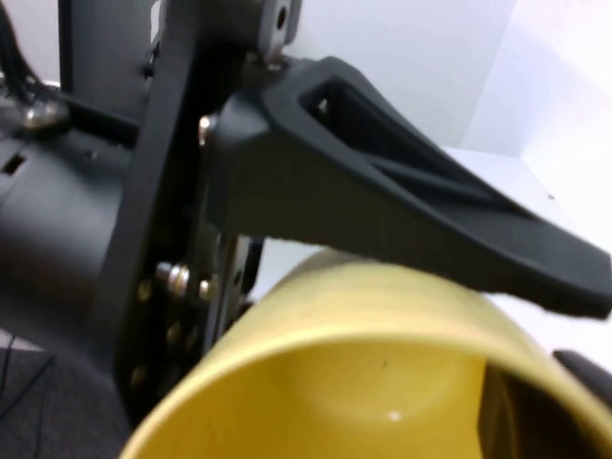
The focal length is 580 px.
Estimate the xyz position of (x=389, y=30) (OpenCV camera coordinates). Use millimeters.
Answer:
(139, -314, 888)

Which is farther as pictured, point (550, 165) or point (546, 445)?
point (550, 165)

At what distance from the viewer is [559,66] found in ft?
2.563

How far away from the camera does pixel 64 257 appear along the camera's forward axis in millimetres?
128

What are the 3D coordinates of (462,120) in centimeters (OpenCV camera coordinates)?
(27.9, -19.5, 98.9)

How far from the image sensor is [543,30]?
0.813 m

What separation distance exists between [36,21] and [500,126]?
2.338 feet

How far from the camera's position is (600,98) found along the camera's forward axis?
2.322 ft

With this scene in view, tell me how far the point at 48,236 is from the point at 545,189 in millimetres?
808

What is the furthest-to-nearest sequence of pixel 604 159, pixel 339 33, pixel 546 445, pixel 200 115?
pixel 339 33
pixel 604 159
pixel 200 115
pixel 546 445

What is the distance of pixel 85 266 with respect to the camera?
12.8cm

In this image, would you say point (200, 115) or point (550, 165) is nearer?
point (200, 115)

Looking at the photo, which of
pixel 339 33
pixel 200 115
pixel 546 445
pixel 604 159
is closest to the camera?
pixel 546 445

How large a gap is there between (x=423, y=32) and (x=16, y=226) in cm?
86.6

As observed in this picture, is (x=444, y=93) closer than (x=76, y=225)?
No

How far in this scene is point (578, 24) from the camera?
0.745 meters

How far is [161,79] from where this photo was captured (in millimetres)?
108

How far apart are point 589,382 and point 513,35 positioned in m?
0.897

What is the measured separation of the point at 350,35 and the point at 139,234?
33.02 inches

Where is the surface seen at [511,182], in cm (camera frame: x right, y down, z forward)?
(30.7, -7.7, 83.9)

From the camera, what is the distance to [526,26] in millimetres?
854

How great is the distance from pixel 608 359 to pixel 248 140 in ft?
1.957

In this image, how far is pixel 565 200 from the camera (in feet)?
2.548
